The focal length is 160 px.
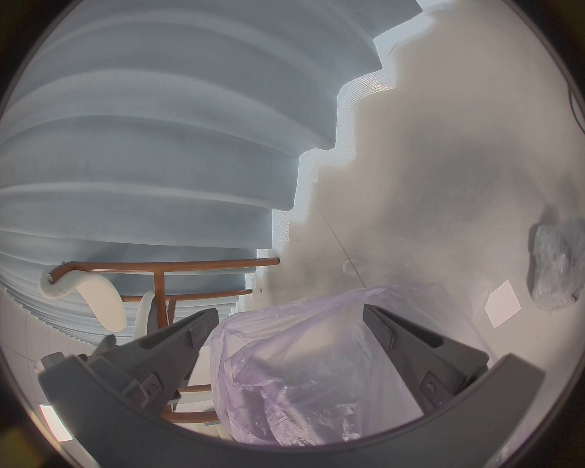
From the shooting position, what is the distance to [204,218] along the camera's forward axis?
1.407 ft

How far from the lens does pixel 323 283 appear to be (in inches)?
14.78

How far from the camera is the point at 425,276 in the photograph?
7.45 inches

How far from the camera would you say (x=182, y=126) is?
9.86 inches

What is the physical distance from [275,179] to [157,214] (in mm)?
339

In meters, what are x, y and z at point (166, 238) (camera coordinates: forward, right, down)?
(0.369, -0.348, 0.012)

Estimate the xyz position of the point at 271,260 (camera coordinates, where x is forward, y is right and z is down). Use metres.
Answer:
(0.561, -0.071, 0.093)

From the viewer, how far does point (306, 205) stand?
1.504ft

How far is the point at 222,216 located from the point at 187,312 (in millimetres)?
762

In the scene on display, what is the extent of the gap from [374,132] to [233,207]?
1.412 feet

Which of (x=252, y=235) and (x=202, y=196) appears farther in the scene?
(x=252, y=235)

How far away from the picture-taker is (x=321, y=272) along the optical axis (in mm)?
384

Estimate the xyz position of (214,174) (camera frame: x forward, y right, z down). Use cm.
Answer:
(30.9, -16.6, -12.9)

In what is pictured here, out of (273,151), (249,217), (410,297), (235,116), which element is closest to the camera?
(410,297)

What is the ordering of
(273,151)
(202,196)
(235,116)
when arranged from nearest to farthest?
1. (235,116)
2. (202,196)
3. (273,151)

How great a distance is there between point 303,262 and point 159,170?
0.42 m

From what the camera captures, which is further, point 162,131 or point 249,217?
point 249,217

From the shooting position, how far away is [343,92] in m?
0.31

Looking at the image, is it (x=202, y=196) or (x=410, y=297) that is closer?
(x=410, y=297)

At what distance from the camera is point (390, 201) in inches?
9.82

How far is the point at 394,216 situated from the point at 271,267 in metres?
0.48

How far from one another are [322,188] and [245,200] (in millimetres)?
201

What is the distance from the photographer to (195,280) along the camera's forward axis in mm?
661
